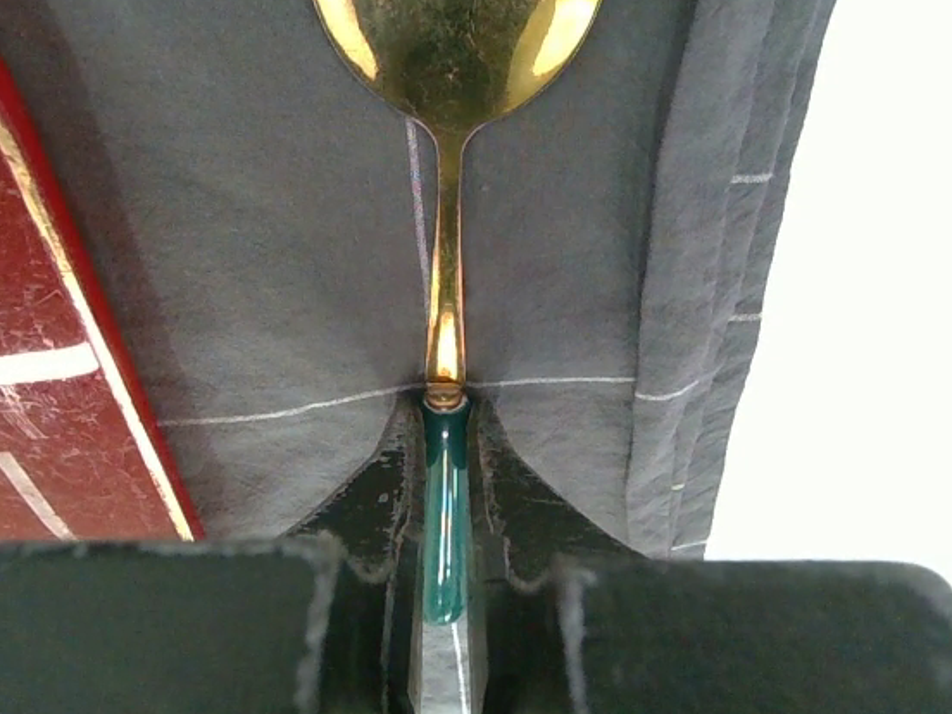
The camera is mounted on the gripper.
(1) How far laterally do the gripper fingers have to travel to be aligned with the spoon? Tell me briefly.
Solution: Close to 0.2 cm to the right.
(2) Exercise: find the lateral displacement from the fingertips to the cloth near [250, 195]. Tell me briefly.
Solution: Looks like 3.2 cm to the left.
